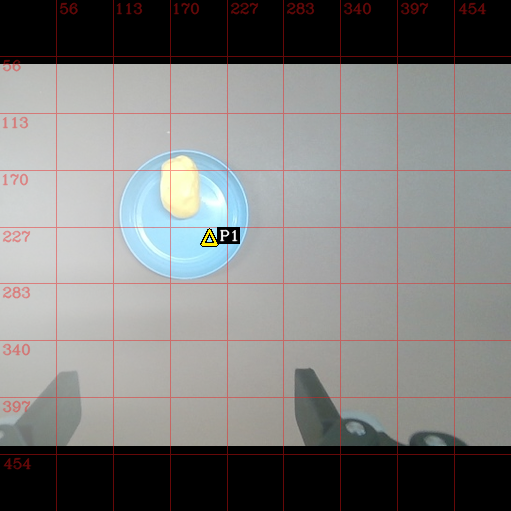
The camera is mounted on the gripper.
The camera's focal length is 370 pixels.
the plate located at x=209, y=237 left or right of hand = Right.
